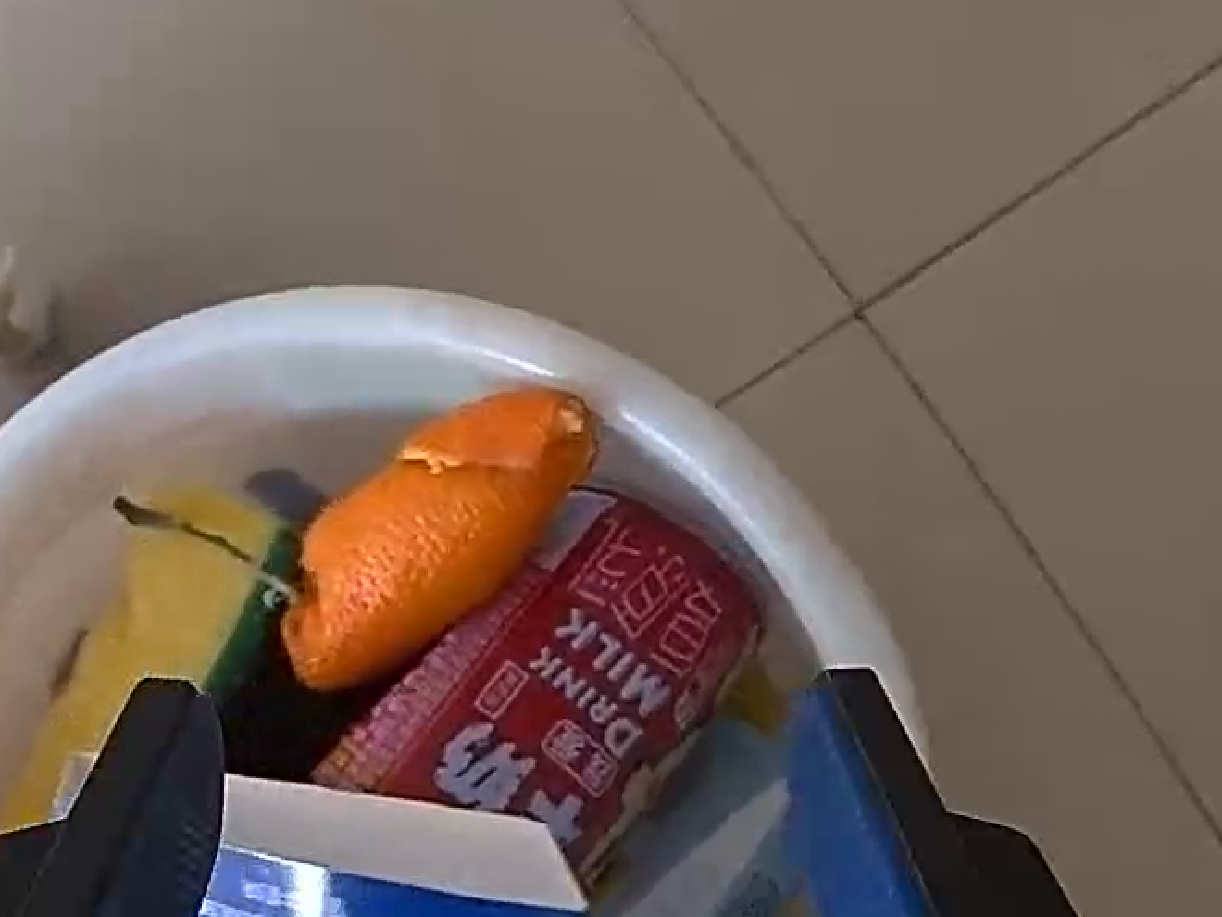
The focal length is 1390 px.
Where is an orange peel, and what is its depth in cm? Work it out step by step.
Pixel: (432, 545)
Edges: (378, 467), (491, 599)
Size in the image = √((491 - 378)² + (599 - 467)²) = 174 px
Real size ≈ 2.8 cm
Distance = focal length × real size / size in the image = 1390 × 2.8 / 174 = 22.4 cm
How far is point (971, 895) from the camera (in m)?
0.072
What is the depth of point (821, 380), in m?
0.529
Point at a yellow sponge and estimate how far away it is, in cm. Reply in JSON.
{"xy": [156, 591], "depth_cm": 24.7}
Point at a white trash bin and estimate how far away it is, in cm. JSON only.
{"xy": [361, 330], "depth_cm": 22.7}
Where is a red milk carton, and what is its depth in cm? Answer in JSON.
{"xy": [582, 701], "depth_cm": 22.3}
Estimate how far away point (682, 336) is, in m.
0.546
